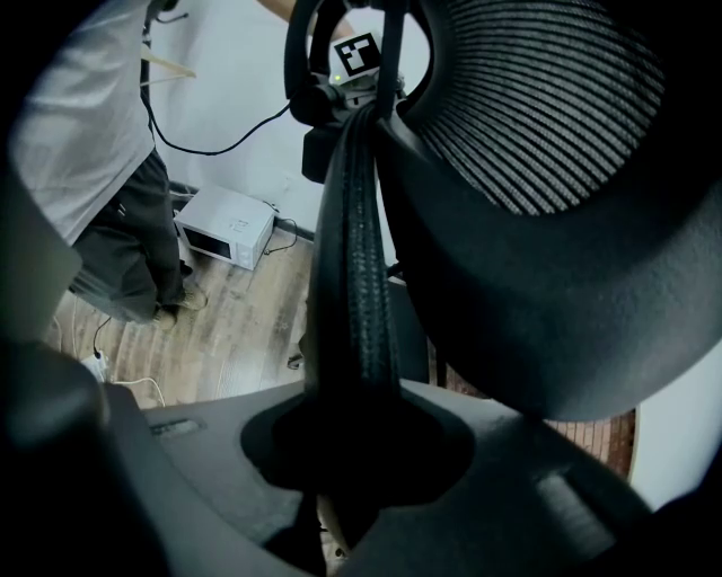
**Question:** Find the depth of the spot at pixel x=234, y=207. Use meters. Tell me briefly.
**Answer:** Somewhere near 0.759 metres.

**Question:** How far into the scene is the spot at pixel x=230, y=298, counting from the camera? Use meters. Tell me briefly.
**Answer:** 0.850 metres from the camera.

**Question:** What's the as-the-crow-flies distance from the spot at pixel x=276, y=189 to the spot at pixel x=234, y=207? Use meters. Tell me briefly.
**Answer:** Somewhere around 0.268 metres.

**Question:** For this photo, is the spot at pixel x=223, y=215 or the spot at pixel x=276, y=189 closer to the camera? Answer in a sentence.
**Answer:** The spot at pixel x=223, y=215 is closer to the camera.

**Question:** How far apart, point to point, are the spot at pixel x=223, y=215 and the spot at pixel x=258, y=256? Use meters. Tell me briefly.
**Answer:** About 0.322 metres, straight-line.

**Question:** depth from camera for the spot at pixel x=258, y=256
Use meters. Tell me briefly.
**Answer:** Estimated at 0.968 metres.

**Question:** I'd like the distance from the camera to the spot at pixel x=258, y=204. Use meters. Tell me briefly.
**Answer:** Estimated at 0.852 metres.

